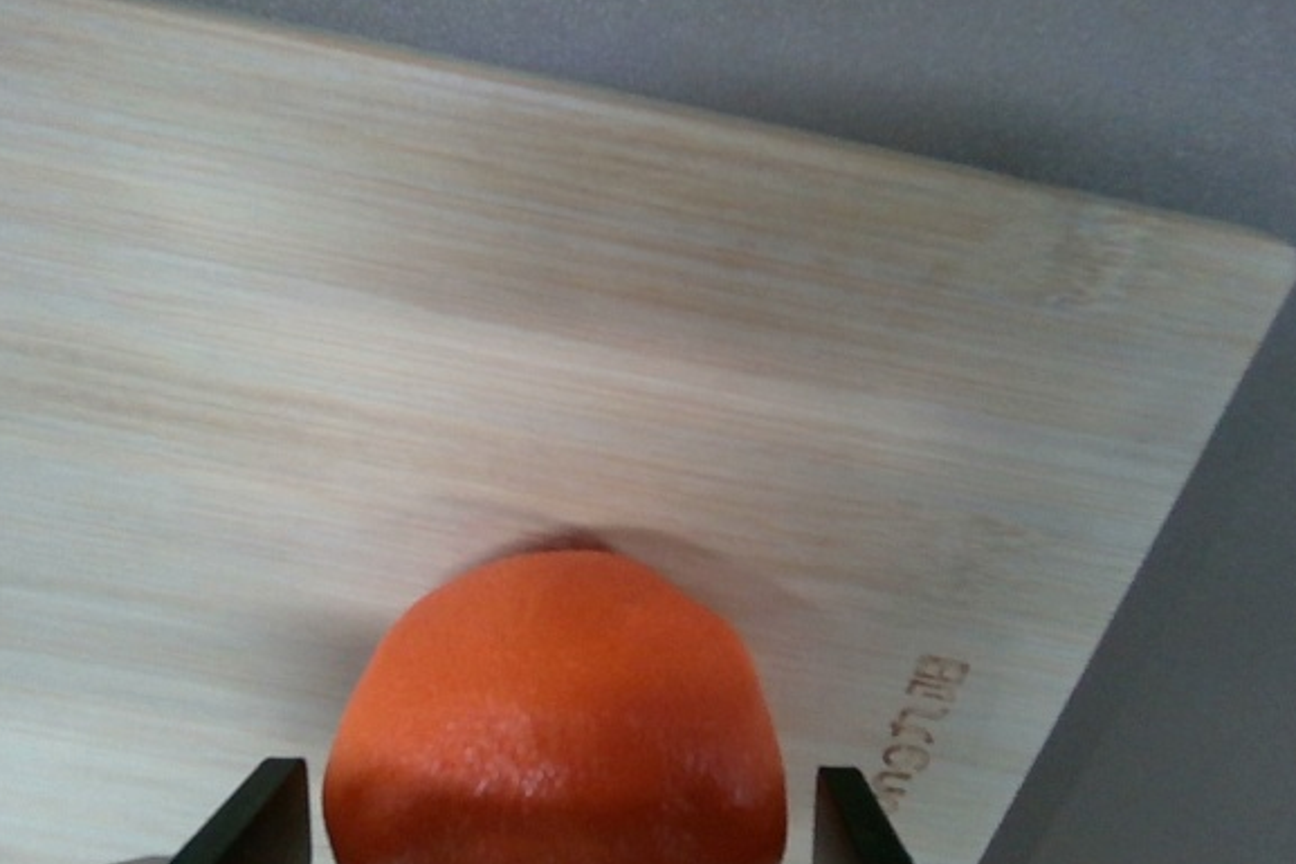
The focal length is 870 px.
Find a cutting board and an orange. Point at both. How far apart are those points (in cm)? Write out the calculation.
Cutting board: at (284, 324), depth ≈ 14.3 cm
Orange: at (553, 791), depth ≈ 11.7 cm
Gap across the image ≈ 8.2 cm
Depth gap = 14.3 - 11.7 = 2.6 cm
Straight-line distance = √(gap across the image² + depth gap²) = √(8.2² + 2.6²) = 8.6 cm
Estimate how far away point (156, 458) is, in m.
0.15
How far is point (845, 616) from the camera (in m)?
0.16
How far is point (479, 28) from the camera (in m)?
0.13
